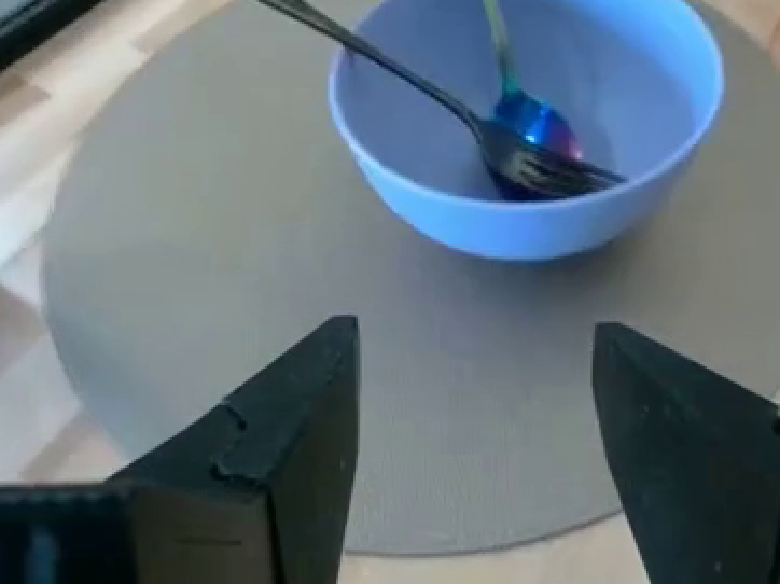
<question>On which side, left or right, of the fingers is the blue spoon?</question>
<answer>right</answer>
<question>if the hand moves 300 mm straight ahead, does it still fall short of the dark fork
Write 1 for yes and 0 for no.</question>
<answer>0</answer>
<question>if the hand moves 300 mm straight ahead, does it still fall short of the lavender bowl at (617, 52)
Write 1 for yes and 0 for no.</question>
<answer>0</answer>
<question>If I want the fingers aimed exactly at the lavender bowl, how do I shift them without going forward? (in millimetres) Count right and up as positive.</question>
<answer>[75, 23]</answer>
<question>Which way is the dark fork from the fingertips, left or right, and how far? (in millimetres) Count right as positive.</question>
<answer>36</answer>
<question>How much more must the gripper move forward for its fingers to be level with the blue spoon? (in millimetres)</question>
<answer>205</answer>
